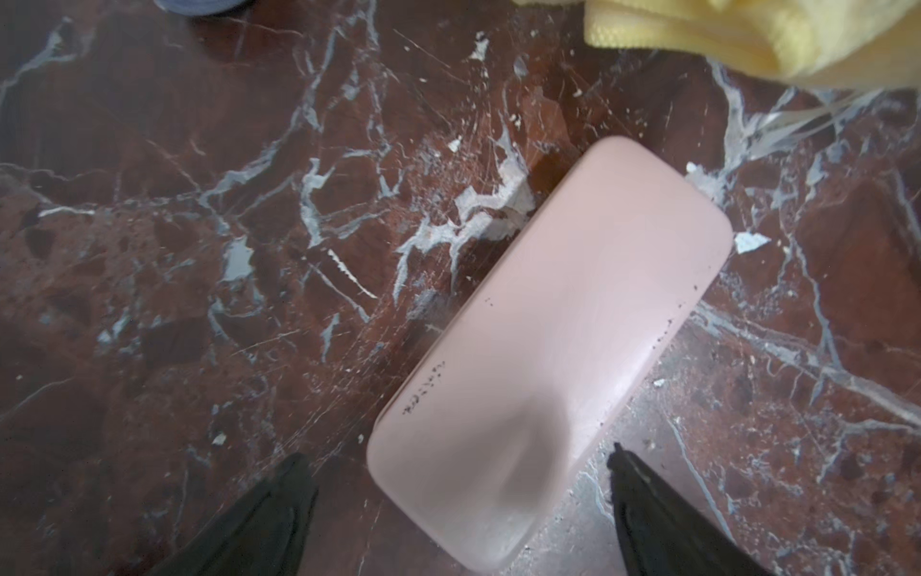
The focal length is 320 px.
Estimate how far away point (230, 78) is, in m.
0.167
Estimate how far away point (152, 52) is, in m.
0.169
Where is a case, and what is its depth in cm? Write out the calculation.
Pixel: (547, 324)
Endpoints: (417, 525), (685, 179)
Apparent size = √((685 - 417)² + (525 - 179)²) = 438 px
Real size ≈ 16.0 cm
Distance = focal length × real size / apparent size = 320 × 16.0 / 438 = 11.7 cm
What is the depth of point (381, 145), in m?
0.163
